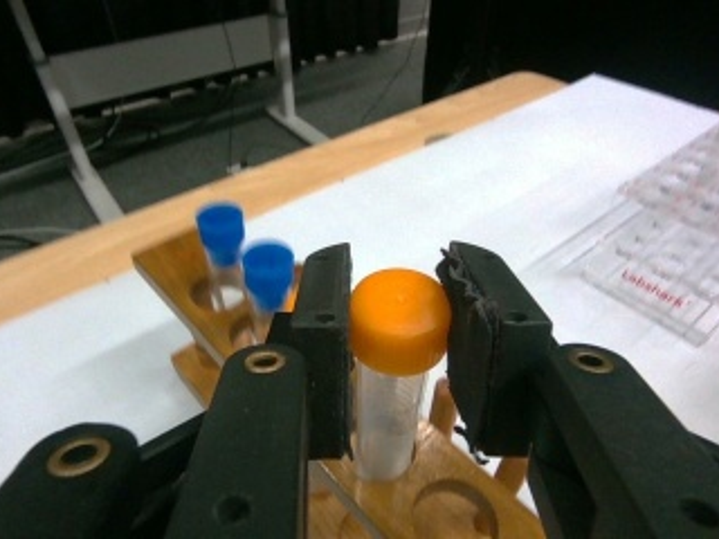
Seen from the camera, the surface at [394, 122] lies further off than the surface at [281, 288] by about 0.40 m.
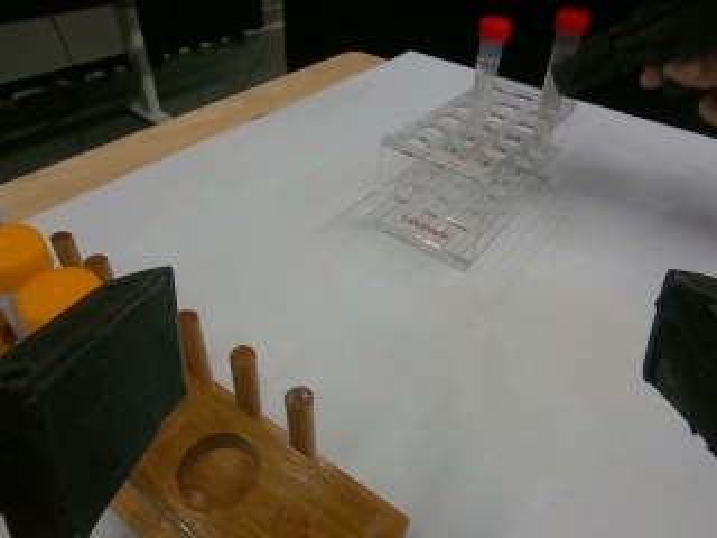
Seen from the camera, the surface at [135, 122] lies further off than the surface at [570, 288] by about 1.43 m.
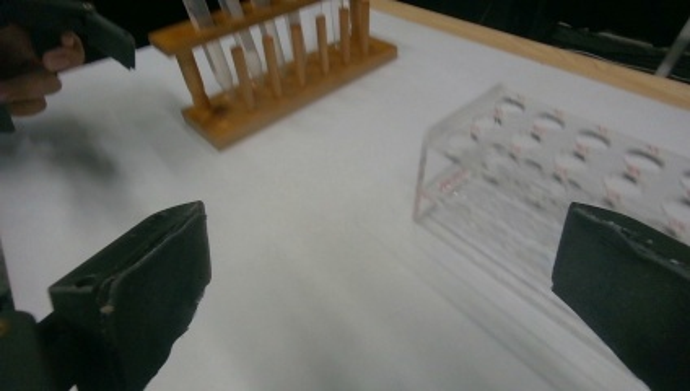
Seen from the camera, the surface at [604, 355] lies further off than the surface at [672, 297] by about 0.12 m.
